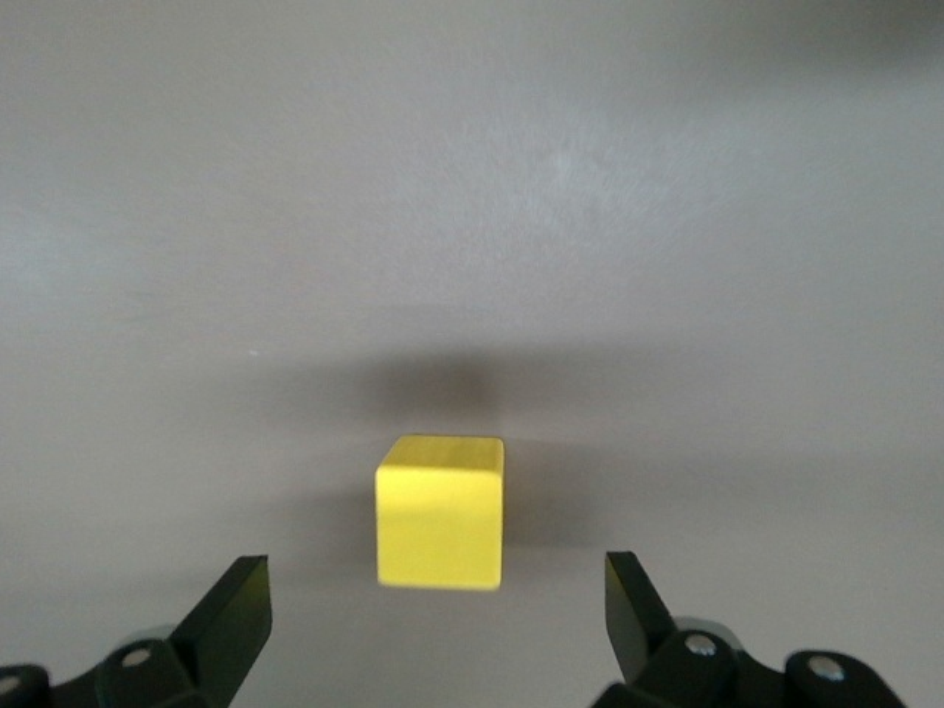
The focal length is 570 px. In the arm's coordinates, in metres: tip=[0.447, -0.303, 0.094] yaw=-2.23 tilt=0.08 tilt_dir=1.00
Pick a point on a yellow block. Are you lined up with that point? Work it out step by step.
Yellow block: pixel (440, 483)
Going straight down, the gripper lands at: (458, 491)
Error right in the image ≈ -0.007 m
Error up in the image ≈ 0.003 m
Image right, in the arm's axes = (cos(yaw), sin(yaw)) = (cos(-2.23), sin(-2.23)) = (-0.612, -0.790)
Image up, in the arm's axes = (-sin(yaw), cos(yaw)) = (0.790, -0.612)
Move = error right * image right + error up * image up = -0.007 * (-0.612, -0.790) + 0.003 * (0.790, -0.612) = (0.007, 0.004) m
New position = tip + move = (0.447, -0.303) + (0.007, 0.004) = (0.454, -0.299) m
Length of the move = sqrt(0.007^2 + 0.004^2) = 0.008 m
Lined up (within 0.02 m)? 0.008 < 0.02, so yes
